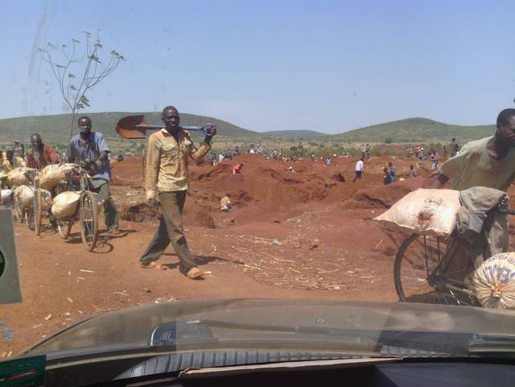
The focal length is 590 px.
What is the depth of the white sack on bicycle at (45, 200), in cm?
940.6
